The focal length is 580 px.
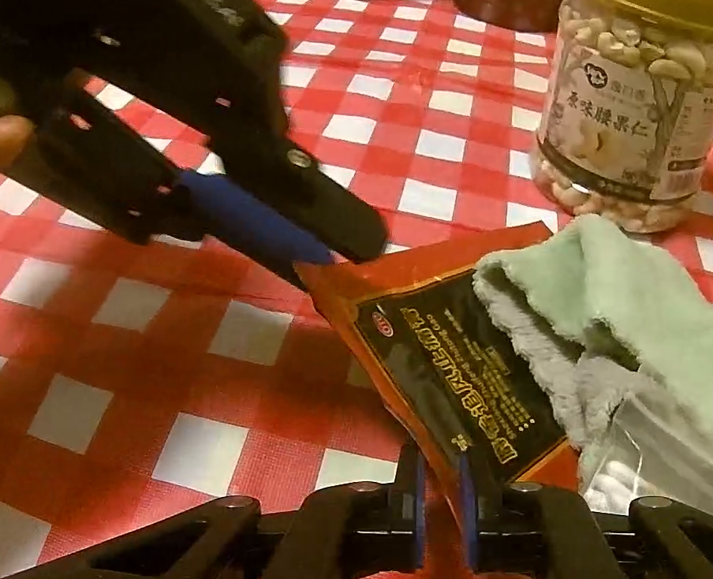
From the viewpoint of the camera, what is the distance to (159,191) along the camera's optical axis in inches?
7.27

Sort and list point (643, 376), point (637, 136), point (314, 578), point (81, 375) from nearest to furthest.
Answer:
point (314, 578)
point (643, 376)
point (81, 375)
point (637, 136)

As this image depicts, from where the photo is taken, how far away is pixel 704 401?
0.547 ft

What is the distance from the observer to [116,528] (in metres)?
0.17

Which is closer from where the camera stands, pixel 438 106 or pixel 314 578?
pixel 314 578

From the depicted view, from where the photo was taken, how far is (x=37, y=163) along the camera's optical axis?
16.9 centimetres

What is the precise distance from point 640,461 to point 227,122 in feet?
0.47

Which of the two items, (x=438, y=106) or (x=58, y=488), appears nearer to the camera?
(x=58, y=488)

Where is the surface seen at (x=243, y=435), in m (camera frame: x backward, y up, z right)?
(-0.197, -0.049, -0.040)

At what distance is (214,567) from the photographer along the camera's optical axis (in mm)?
71

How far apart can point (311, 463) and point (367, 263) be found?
0.228ft

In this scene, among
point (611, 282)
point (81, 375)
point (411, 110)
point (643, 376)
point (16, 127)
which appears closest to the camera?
point (16, 127)

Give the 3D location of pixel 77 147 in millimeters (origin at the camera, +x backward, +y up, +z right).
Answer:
(-166, 44, -88)

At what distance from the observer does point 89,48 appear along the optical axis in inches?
4.78

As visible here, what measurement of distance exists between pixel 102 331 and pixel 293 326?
79 mm

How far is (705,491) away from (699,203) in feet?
0.74

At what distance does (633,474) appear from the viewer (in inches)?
5.72

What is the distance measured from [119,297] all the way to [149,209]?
0.07 meters

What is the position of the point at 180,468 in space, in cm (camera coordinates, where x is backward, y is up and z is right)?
(-18.7, -5.9, -6.1)

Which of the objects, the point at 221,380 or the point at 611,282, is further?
the point at 221,380

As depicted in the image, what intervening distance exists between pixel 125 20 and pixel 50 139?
61 mm

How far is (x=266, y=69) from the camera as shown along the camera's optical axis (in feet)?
0.41

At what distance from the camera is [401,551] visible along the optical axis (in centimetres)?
8.9
